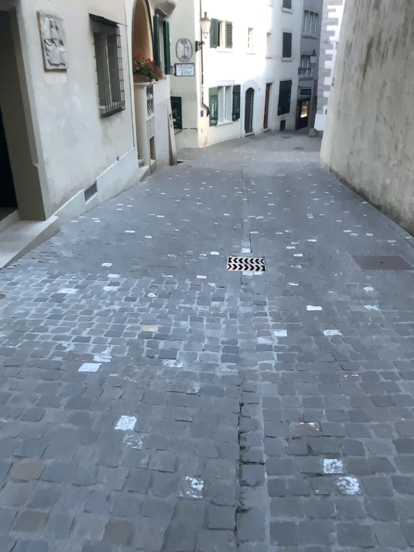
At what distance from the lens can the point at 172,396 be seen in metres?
2.24

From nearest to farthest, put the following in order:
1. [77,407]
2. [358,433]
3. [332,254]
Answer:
[358,433] → [77,407] → [332,254]

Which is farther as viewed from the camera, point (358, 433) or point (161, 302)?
point (161, 302)

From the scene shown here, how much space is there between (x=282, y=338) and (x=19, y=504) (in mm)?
1763

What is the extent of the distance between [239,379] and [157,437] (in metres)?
0.63

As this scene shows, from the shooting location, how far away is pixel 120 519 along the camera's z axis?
1521 mm

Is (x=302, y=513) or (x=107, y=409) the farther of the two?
(x=107, y=409)

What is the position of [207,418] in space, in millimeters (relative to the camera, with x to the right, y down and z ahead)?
(4, 678, 2088)

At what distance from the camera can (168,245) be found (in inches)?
192

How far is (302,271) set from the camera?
412 centimetres

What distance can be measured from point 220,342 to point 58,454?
125cm

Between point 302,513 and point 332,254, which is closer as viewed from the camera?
point 302,513

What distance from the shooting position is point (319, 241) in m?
4.97

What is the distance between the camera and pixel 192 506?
62.8 inches

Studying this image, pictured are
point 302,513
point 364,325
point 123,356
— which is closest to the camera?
point 302,513

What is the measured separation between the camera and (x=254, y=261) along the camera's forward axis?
443 cm

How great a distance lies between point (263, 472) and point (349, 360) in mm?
1044

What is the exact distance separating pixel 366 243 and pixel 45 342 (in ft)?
11.6

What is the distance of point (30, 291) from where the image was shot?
3.53m

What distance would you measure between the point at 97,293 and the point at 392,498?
2497mm

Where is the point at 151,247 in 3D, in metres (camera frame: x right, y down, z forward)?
(-0.58, -0.23, 4.79)

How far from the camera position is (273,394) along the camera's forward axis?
7.49ft

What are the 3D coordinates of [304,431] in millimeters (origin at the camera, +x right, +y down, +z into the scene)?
(427, 704, 1995)
